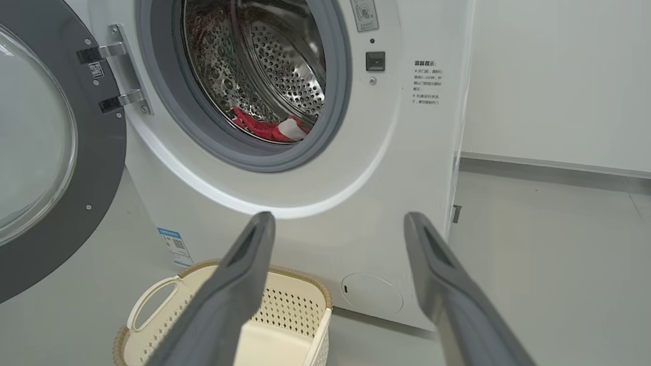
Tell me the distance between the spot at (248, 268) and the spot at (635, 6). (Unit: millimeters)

977 mm

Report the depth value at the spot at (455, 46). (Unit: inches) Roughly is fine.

13 in

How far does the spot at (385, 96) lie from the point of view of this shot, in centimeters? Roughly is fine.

39 cm

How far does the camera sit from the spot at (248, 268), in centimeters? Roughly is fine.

8 cm

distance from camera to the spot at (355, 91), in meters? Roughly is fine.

0.40 m

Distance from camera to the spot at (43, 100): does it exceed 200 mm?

Yep

